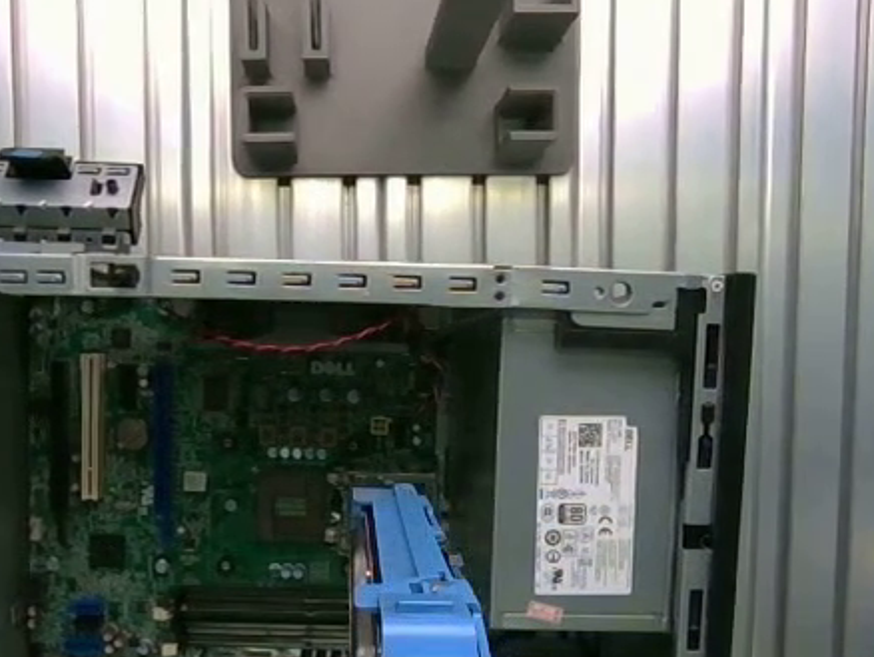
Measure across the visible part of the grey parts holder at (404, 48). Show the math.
Physical size: about 20.6 cm
Edges: (234, 50), (577, 50)
Size in pixels = 577 - 234 = 343 px
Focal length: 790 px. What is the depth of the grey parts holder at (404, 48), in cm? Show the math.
Depth = focal length * physical size / size in pixels = 790 * 20.6 / 343 = 47.4 cm
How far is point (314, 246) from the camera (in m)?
0.48
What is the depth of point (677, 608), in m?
0.34
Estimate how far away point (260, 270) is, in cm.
31.2
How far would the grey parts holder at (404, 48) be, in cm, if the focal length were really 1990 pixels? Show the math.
Depth = focal length * physical size / size in pixels = 1990 * 20.6 / 343 = 119.5 cm
